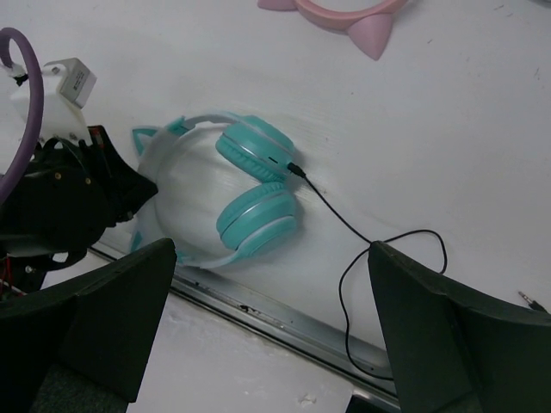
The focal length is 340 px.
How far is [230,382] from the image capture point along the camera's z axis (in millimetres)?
381

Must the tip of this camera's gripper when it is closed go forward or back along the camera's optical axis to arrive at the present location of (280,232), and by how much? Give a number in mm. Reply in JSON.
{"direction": "forward", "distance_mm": 187}

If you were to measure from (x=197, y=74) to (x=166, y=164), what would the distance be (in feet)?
0.406

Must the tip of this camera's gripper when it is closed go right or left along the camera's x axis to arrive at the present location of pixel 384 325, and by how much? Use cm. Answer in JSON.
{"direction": "right", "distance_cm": 4.4}

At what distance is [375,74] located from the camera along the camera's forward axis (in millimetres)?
390

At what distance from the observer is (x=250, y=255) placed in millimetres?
333

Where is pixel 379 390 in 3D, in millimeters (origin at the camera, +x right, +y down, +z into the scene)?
(103, 199, 358)

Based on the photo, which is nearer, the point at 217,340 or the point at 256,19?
the point at 217,340

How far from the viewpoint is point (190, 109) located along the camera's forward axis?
432 millimetres

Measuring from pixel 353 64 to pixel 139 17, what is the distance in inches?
11.99

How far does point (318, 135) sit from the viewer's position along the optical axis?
15.59 inches

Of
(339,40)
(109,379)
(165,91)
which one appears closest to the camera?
(109,379)

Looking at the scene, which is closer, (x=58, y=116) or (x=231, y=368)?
(x=58, y=116)

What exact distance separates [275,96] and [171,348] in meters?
0.326

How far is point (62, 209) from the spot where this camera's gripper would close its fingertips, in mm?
155

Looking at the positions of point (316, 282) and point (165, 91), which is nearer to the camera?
point (316, 282)

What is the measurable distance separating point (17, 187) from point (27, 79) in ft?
0.467

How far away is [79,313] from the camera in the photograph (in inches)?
3.16

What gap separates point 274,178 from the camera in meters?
0.352

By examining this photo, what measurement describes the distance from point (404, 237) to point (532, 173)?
0.147 metres

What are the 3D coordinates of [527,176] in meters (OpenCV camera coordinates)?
(0.255, -0.029, 0.349)

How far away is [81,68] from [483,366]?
32.6 centimetres

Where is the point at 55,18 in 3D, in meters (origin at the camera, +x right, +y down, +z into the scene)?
(-0.333, -0.272, 0.490)

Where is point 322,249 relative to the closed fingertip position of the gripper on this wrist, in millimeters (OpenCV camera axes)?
(50, 32, 232)

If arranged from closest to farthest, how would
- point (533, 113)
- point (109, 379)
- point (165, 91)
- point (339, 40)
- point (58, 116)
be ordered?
point (109, 379), point (58, 116), point (533, 113), point (339, 40), point (165, 91)

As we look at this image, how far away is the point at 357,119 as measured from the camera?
389 mm

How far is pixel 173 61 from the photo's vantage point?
444mm
